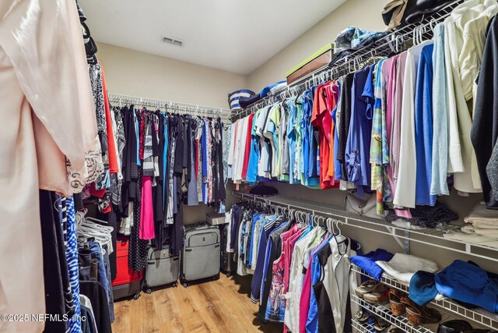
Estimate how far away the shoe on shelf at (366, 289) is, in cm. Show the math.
Opposite edges: (355, 292), (380, 283)
True span ≈ 16.2 cm
Span in pixels = √((380 − 355)² + (292 − 283)²) = 27 px
Focal length ≈ 220 px
Distance = focal length × true span / span in pixels = 220 × 16.2 / 27 = 132.0 cm
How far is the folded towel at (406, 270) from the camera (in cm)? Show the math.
Opposite edges: (375, 262), (438, 268)
True span ≈ 35.9 cm
Span in pixels = √((438 − 375)² + (268 − 262)²) = 63 px
Distance = focal length × true span / span in pixels = 220 × 35.9 / 63 = 125.4 cm
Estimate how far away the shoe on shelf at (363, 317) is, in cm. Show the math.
Opposite edges: (355, 316), (370, 316)
True span ≈ 9.2 cm
Span in pixels = 370 − 355 = 15 px
Distance = focal length × true span / span in pixels = 220 × 9.2 / 15 = 134.9 cm
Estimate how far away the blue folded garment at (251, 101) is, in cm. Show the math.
Opposite edges: (238, 102), (261, 98)
True span ≈ 27.0 cm
Span in pixels = √((261 − 238)² + (102 − 98)²) = 23 px
Distance = focal length × true span / span in pixels = 220 × 27.0 / 23 = 258.3 cm
